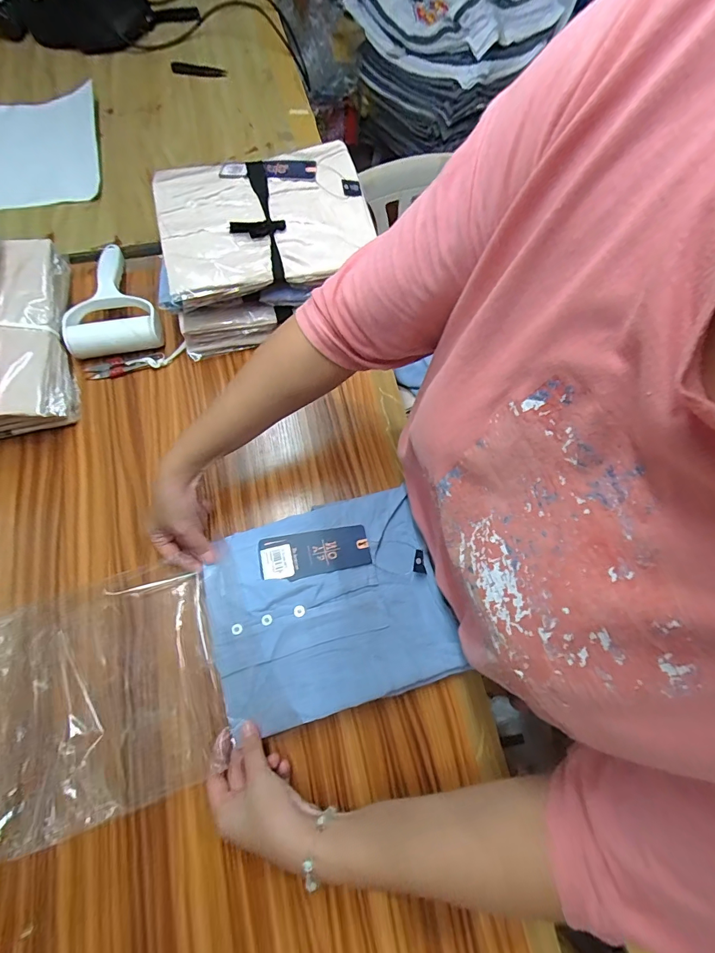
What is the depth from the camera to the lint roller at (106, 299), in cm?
56.5
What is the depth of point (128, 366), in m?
0.540
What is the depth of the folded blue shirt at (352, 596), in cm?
43.6
